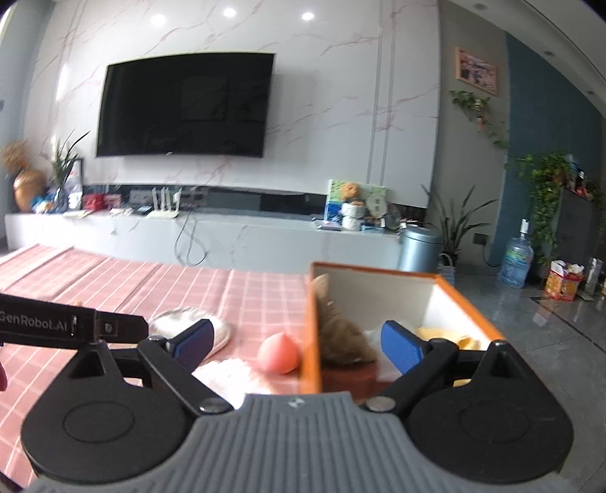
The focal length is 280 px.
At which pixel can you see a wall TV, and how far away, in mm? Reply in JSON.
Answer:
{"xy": [186, 104], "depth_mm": 1500}

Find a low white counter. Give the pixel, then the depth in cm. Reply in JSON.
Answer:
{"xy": [235, 235], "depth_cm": 162.8}

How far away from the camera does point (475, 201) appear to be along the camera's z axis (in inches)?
76.76

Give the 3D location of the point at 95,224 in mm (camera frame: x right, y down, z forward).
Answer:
(-1358, -209, 1513)

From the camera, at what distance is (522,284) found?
190.1cm

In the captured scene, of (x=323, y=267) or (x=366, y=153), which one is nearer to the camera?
(x=323, y=267)

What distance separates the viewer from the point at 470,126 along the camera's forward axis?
5.799 feet

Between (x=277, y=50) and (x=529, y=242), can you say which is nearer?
(x=277, y=50)

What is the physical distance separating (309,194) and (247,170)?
1.445ft

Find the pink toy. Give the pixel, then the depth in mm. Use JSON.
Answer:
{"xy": [278, 355], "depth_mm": 333}

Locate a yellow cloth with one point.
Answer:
[447, 336]

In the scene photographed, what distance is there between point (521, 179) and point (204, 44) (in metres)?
2.744

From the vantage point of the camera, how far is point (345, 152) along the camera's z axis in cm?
177.7

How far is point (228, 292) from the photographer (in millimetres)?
556

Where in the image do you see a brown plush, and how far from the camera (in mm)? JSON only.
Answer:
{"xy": [341, 334], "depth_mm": 290}

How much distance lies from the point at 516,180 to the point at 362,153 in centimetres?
147.3

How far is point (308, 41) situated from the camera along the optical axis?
1.511 metres

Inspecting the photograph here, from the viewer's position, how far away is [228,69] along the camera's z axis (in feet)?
4.758

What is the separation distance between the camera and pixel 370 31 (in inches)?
58.94

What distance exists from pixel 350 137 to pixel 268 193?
665 mm

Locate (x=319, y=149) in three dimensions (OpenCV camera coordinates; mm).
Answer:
(126, -691, 1760)

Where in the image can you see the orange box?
(311, 334)

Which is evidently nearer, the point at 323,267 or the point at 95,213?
the point at 323,267
